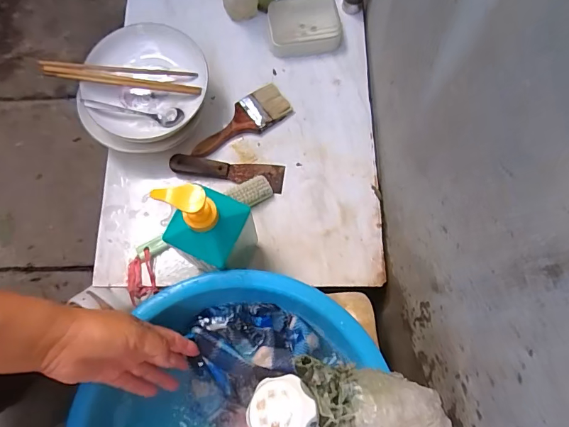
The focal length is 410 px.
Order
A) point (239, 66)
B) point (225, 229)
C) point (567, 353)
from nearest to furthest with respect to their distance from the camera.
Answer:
point (567, 353), point (225, 229), point (239, 66)

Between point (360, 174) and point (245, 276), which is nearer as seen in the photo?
point (245, 276)

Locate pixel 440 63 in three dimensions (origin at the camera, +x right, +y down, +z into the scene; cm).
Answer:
(15.1, -14.4, 39.0)

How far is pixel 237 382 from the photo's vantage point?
0.470 m

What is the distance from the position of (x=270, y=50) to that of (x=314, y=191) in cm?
28.3

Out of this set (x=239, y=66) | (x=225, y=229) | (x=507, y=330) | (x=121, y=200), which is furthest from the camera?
(x=239, y=66)

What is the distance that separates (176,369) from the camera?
1.554ft

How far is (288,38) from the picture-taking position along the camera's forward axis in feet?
2.394

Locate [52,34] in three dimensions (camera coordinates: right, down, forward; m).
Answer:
(-0.708, -0.548, 1.239)

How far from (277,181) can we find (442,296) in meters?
0.348

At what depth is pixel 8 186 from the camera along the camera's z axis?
1.084 meters

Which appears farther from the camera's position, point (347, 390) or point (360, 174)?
point (360, 174)

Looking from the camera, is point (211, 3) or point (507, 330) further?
point (211, 3)

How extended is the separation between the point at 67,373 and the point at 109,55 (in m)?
0.500

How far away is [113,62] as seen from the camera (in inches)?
25.86

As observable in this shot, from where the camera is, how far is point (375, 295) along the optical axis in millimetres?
665

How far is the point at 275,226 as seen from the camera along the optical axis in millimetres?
652

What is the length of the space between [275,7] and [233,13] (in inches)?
3.16

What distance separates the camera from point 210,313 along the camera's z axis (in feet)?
1.627

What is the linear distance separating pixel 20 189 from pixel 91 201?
8.28 inches

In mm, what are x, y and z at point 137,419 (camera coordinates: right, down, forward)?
(-166, 233, 458)

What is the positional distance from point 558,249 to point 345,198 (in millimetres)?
452

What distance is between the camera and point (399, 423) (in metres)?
0.250
